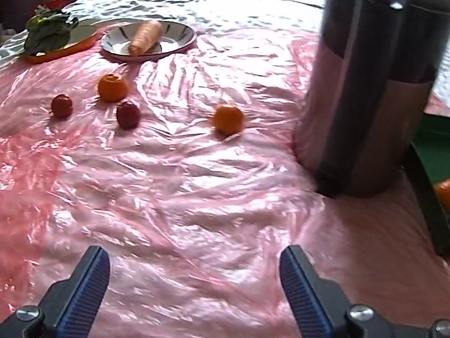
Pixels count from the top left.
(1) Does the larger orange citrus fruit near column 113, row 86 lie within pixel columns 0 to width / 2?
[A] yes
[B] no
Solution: A
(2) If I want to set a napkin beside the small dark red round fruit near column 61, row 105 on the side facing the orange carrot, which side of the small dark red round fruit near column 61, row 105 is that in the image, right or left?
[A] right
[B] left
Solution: A
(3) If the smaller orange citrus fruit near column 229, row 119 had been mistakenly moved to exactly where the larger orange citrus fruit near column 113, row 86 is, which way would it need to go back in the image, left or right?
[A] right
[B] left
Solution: A
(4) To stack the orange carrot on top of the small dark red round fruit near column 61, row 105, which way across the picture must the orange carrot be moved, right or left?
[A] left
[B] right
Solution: A
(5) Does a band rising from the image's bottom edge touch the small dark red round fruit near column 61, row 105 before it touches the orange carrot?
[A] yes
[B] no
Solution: A
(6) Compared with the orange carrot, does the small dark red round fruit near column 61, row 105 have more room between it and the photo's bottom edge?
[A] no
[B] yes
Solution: A
